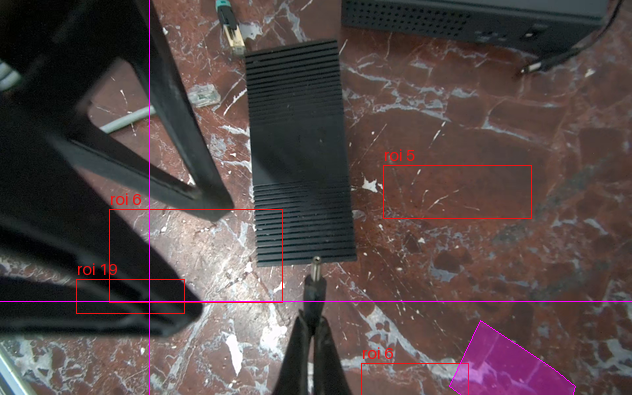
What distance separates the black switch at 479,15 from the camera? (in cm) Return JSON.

{"value_cm": 14.5}

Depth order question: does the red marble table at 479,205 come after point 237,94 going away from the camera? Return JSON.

{"value": false}

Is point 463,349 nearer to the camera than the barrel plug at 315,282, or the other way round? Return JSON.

{"value": "barrel plug at 315,282"}

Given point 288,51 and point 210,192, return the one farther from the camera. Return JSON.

{"value": "point 288,51"}

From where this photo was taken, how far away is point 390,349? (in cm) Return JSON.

{"value_cm": 15.8}

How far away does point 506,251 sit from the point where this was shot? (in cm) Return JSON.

{"value_cm": 15.4}

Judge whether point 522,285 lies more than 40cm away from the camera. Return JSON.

{"value": false}

